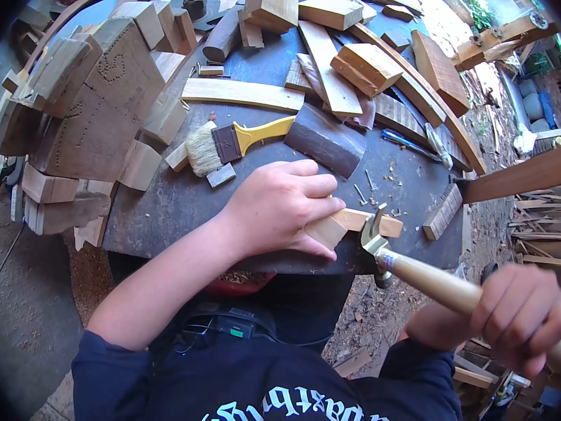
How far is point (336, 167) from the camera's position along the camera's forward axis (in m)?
0.268

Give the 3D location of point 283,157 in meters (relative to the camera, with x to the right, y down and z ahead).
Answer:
(0.004, -0.067, 0.266)

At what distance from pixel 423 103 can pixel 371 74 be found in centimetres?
13.5

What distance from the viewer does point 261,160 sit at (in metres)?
0.261

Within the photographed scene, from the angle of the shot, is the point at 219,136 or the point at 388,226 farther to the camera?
the point at 388,226

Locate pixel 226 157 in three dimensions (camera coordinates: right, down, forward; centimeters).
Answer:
(-6.3, -6.2, 24.1)

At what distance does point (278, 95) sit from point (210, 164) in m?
0.127

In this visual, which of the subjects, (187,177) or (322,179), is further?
(187,177)

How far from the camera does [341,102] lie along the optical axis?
232 millimetres

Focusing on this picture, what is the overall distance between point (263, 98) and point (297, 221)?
169 mm

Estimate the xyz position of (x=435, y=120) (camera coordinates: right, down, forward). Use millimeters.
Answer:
(255, -151, 265)

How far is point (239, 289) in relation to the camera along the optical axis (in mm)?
491

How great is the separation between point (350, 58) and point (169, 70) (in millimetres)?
247

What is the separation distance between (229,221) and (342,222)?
0.429ft

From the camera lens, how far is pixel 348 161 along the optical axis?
10.17 inches

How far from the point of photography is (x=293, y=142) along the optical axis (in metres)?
0.261

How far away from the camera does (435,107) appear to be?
10.35 inches

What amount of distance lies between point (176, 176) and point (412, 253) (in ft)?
1.180

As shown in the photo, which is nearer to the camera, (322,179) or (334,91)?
(322,179)

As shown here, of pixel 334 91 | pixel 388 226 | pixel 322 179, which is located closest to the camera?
pixel 322 179

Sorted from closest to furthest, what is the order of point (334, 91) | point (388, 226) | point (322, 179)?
1. point (322, 179)
2. point (334, 91)
3. point (388, 226)

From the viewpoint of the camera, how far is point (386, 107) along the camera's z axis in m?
0.268

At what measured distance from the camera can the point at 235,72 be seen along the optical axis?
0.842ft
